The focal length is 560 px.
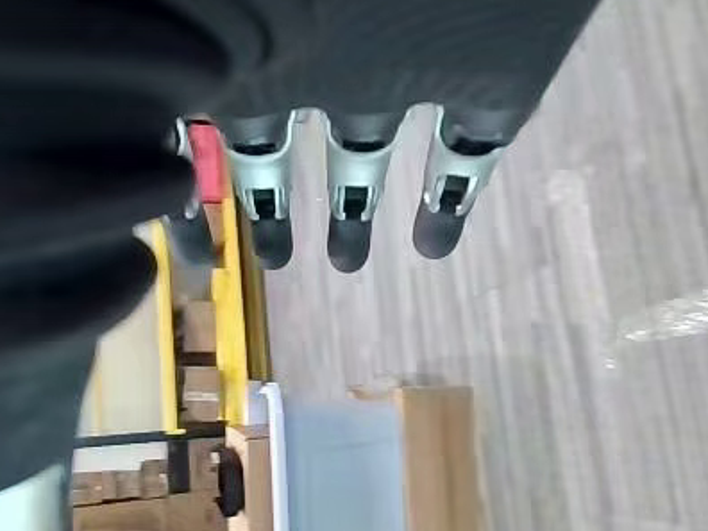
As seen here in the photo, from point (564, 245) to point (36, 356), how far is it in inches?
40.86

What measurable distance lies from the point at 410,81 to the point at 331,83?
1.2cm

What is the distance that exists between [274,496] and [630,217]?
0.766m

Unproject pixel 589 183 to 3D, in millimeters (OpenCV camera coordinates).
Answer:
(372, -126, 993)

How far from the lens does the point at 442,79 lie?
0.308 ft

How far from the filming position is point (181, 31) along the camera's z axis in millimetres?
64

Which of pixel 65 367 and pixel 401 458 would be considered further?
pixel 401 458

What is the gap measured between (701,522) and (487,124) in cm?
89.5

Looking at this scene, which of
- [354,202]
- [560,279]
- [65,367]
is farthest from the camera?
[560,279]

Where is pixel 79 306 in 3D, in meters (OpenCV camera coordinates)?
(-0.042, 0.006, 0.081)

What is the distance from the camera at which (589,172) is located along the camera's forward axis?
0.994m

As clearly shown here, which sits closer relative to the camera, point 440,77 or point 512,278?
point 440,77

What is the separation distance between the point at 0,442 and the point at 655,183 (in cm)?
95.0

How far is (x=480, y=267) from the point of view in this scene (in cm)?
123.2

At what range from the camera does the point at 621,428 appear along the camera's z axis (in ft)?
3.007

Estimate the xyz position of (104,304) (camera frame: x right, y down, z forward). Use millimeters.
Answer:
(-40, 6, 86)

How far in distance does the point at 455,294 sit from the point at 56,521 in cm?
123.3

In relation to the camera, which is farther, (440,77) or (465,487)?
(465,487)

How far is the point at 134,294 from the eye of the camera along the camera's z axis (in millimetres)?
92

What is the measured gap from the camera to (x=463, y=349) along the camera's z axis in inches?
50.10

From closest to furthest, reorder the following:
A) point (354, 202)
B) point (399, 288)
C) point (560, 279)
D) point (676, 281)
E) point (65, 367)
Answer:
point (65, 367), point (354, 202), point (676, 281), point (560, 279), point (399, 288)

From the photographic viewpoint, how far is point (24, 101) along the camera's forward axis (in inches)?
2.19

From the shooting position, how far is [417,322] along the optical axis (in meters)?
1.457
